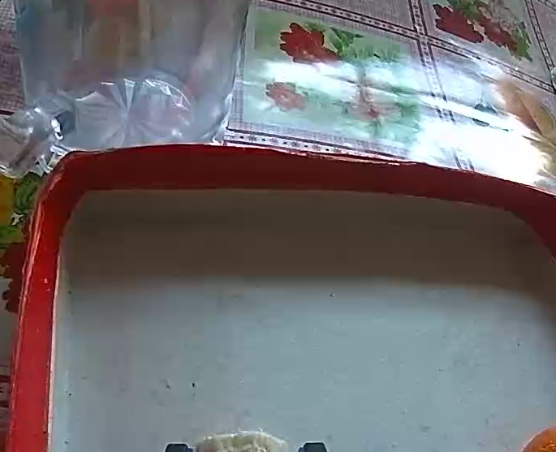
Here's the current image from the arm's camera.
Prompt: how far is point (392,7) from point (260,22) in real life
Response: 3.9 in

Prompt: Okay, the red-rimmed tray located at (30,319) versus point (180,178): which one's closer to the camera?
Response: the red-rimmed tray located at (30,319)

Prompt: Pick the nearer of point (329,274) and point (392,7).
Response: point (329,274)

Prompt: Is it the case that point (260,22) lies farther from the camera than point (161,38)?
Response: yes

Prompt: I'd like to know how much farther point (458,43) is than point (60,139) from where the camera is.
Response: 6.4 in

